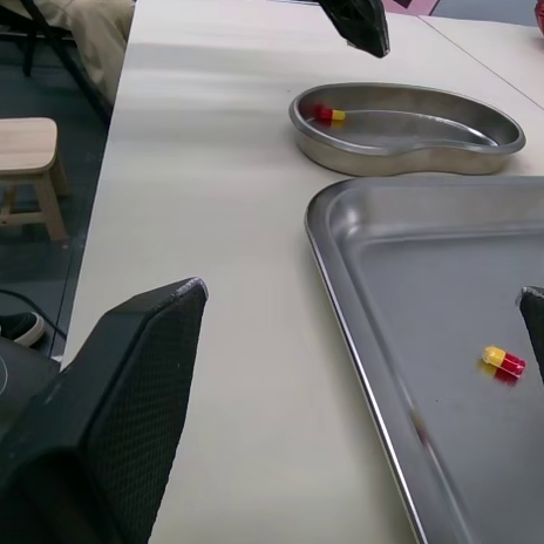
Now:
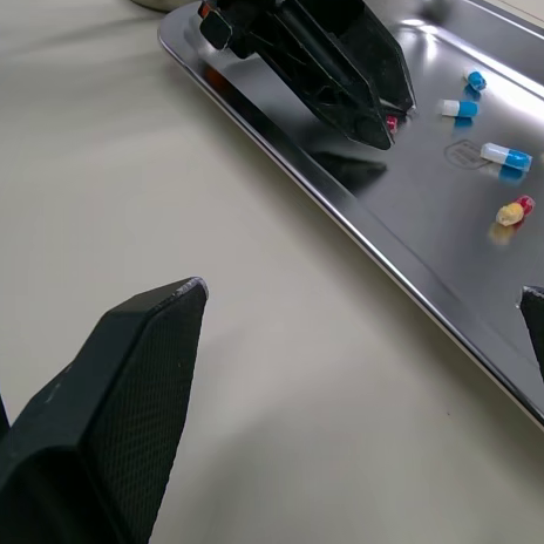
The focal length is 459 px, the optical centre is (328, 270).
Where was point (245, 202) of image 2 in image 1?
[329, 435]
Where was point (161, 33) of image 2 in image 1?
[309, 210]
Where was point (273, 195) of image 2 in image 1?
[361, 435]
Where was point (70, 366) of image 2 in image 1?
on the gripper
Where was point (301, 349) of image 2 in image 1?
out of view
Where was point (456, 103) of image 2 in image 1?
out of view
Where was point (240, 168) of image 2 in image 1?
[338, 385]
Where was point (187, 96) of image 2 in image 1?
[315, 275]
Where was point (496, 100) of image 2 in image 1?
out of view
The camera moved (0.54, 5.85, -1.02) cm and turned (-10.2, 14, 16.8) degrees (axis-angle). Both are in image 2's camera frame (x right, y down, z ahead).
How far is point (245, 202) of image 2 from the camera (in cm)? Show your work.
In image 1: (329, 435)
Lens distortion: small
Without the rotation = (329, 435) rotated by (10.2, -14, -16.8) degrees = (254, 359)
Parallax in y = 359 - 202 = 157 px
Pixels from centre = 359 - 270 = 89 px
Depth = (focal length * move down - pixels from centre * move ahead) / parallax = (459 * 5.85 - 89 * (-1.02)) / 157 = (2685.15 - (-90.78)) / 157 = 2775.93 / 157 = 17.7 cm
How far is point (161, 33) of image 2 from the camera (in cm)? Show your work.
In image 1: (309, 210)
Lens distortion: small
Without the rotation = (309, 210) rotated by (10.2, -14, -16.8) degrees = (160, 146)
Parallax in y = 146 - 33 = 113 px
Pixels from centre = 146 - 270 = -124 px
Depth = (focal length * move down - pixels from centre * move ahead) / parallax = (459 * 5.85 - (-124) * (-1.02)) / 113 = (2685.15 - 126.48) / 113 = 2558.67 / 113 = 22.6 cm
